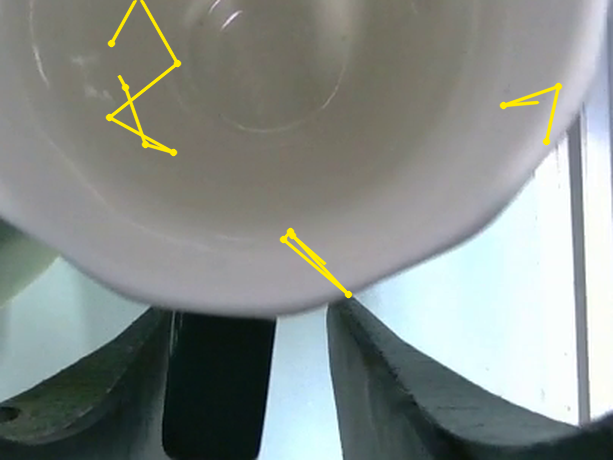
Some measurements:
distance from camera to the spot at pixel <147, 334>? 11.0cm.
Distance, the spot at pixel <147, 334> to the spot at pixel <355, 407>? 4.3cm.
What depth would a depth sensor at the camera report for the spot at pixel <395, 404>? 8.5cm.
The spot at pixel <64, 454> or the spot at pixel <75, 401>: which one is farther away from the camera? The spot at pixel <75, 401>.
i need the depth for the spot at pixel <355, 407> 11.7cm.
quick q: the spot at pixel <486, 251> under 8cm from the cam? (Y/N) N.
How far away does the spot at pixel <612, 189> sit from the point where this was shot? 21.3cm.
